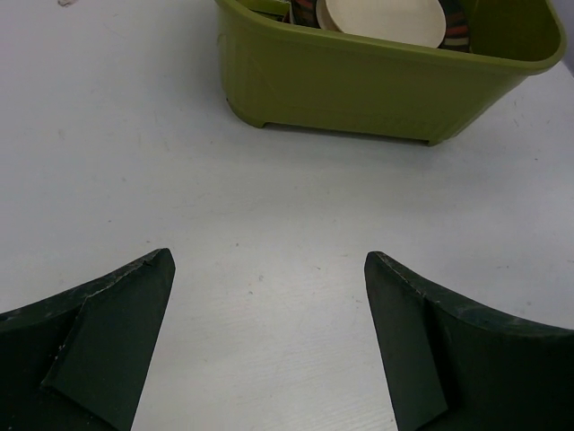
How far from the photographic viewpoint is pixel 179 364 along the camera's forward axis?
33.3 centimetres

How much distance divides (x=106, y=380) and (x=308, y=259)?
0.31 meters

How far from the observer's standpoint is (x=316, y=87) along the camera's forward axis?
37.7 centimetres

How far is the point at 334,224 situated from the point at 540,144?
1.248ft

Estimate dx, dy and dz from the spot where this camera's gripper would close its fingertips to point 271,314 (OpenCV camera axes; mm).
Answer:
(-4, 83, 217)

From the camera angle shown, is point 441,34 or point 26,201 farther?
point 441,34

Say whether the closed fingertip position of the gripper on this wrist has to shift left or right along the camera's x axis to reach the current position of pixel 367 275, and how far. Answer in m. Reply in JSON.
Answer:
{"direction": "right", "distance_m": 0.041}

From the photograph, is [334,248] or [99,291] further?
[334,248]

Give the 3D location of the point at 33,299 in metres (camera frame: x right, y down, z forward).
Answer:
(-0.237, 0.077, 0.334)

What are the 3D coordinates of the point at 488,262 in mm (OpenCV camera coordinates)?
(261, 55, 438)

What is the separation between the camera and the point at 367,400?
349 mm

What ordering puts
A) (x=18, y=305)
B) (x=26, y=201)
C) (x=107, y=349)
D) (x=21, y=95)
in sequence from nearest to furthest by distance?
(x=107, y=349) → (x=18, y=305) → (x=26, y=201) → (x=21, y=95)

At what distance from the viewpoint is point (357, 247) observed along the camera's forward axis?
41.6 cm

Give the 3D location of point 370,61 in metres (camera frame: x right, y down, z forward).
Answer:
(0.087, -0.152, 0.338)

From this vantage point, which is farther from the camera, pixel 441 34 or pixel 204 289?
pixel 441 34

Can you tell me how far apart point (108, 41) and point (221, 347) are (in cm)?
42.9

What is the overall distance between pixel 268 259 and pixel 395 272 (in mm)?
284

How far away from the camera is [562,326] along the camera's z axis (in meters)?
0.42

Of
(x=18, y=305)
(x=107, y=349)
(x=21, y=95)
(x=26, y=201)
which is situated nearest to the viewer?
(x=107, y=349)

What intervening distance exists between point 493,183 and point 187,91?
1.446ft

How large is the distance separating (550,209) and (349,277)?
32.5 cm

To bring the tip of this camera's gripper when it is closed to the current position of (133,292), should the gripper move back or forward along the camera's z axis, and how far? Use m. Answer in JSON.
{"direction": "back", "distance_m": 0.038}

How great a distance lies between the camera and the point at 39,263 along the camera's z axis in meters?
0.35

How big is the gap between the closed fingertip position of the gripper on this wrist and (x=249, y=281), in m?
0.23

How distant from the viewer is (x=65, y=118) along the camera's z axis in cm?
41.8

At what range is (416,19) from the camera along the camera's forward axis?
0.44m

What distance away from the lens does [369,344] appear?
372mm
